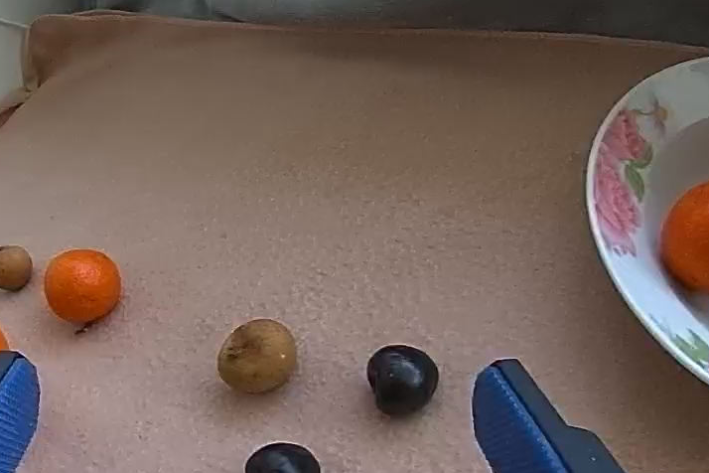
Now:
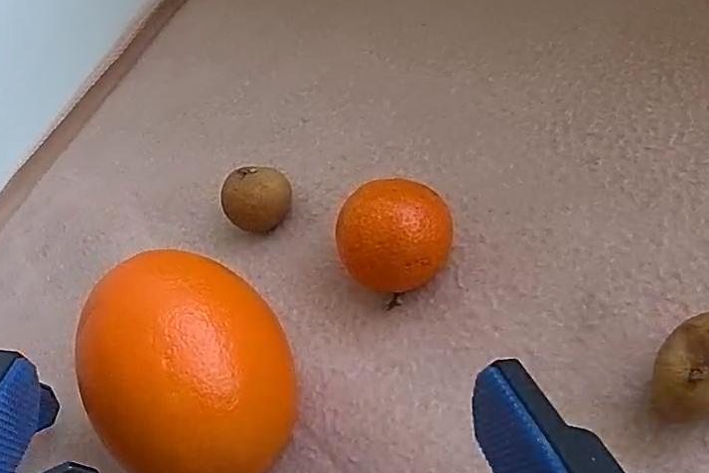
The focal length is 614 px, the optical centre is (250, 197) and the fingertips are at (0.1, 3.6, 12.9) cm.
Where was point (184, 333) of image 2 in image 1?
out of view
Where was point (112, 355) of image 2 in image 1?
out of view
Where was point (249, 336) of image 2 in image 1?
out of view
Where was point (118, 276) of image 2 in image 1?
out of view
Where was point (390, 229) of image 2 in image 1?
[68, 275]
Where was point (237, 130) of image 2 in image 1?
[11, 224]
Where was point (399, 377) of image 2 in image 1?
[77, 374]
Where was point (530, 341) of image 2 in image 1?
[161, 351]
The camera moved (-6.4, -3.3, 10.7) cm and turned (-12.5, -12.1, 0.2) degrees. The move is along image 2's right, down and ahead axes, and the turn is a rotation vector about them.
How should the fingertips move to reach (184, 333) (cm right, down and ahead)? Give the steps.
Match in image 1: out of view, so can't triangulate
Depth by eye ≈ 15.5 cm
Right of the camera = (x - centre x) × depth / focal length = (184 - 250) × 15.5 / 614 = -1.7 cm
Down from the camera = (y - centre y) × depth / focal length = (333 - 197) × 15.5 / 614 = 3.4 cm
Offset = (right, down, depth) - fingertips = (-1.7, 3.4, 15.5) - (0.1, 3.6, 12.9) = (-1.8, -0.2, 2.6) cm
Would closing now pinch that exact spot? no
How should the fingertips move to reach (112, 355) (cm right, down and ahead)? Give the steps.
Match in image 1: out of view, so can't triangulate
Depth by eye ≈ 15.7 cm
Right of the camera ≈ -3.7 cm
Down from the camera ≈ 4.2 cm
Offset = (right, down, depth) - fingertips = (-3.7, 4.2, 15.7) - (0.1, 3.6, 12.9) = (-3.8, 0.6, 2.8) cm
Would closing now pinch that exact spot? no
